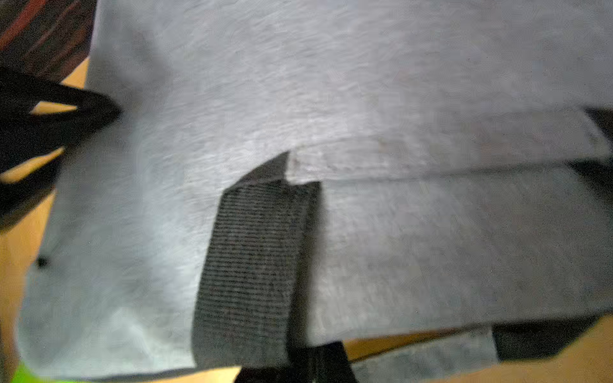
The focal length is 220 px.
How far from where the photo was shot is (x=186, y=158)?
0.091m

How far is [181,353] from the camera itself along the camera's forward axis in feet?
0.262

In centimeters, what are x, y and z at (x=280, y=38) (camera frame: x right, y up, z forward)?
(-1.1, 6.1, 9.2)

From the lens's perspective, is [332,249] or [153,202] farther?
[153,202]

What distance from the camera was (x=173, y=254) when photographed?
8.6 cm

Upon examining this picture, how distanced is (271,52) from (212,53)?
36mm

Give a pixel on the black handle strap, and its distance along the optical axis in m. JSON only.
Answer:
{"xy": [252, 265], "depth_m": 0.070}

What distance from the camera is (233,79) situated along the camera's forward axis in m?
0.096

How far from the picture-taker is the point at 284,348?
0.061m

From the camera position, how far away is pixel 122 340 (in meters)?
0.086

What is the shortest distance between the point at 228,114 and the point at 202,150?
1.8 cm

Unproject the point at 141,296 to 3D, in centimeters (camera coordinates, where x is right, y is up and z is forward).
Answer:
(-6.7, -4.0, 8.7)

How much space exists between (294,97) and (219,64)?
4.8 centimetres

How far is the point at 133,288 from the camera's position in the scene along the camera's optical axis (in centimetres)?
9.0

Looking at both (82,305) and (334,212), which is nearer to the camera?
(334,212)

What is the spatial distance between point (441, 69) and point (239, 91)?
77mm

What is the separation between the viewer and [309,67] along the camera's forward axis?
0.276 ft

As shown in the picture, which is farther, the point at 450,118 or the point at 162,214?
the point at 162,214
